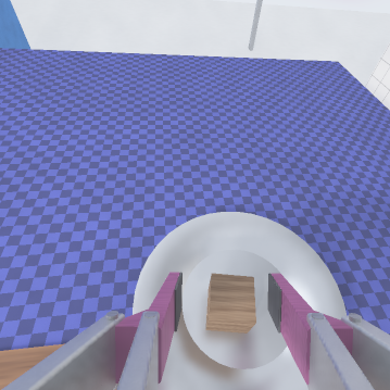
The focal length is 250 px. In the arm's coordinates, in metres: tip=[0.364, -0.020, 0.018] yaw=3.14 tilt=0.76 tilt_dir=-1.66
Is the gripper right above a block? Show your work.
Block: at (230, 303)
Spot straight below the gripper: (222, 298)
Error right in the image ≈ 0.006 m
Error up in the image ≈ -0.003 m
Image right, in the arm's axes = (cos(yaw), sin(yaw)) = (cos(3.14), sin(3.14)) = (-1.000, 0.002)
Image up, in the arm's axes = (-sin(yaw), cos(yaw)) = (-0.002, -1.000)
Move = error right * image right + error up * image up = 0.006 * (-1.000, 0.002) + (-0.003) * (-0.002, -1.000) = (-0.006, 0.003) m
Goal = tip + move = (0.364, -0.020) + (-0.006, 0.003) = (0.358, -0.017) m
Distance to move = sqrt((-0.006)^2 + 0.003^2) = 0.007 m
Lined up (within 0.02 m)? 0.007 < 0.02, so yes
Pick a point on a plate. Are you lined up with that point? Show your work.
Plate: at (226, 354)
Spot straight below the gripper: (222, 298)
Error right in the image ≈ 0.006 m
Error up in the image ≈ -0.028 m
Image right, in the arm's axes = (cos(yaw), sin(yaw)) = (cos(3.14), sin(3.14)) = (-1.000, 0.002)
Image up, in the arm's axes = (-sin(yaw), cos(yaw)) = (-0.002, -1.000)
Move = error right * image right + error up * image up = 0.006 * (-1.000, 0.002) + (-0.028) * (-0.002, -1.000) = (-0.006, 0.028) m
Goal = tip + move = (0.364, -0.020) + (-0.006, 0.028) = (0.358, 0.008) m
Distance to move = sqrt((-0.006)^2 + 0.028^2) = 0.029 m
Lined up (within 0.02 m)? 0.029 >= 0.02, so no
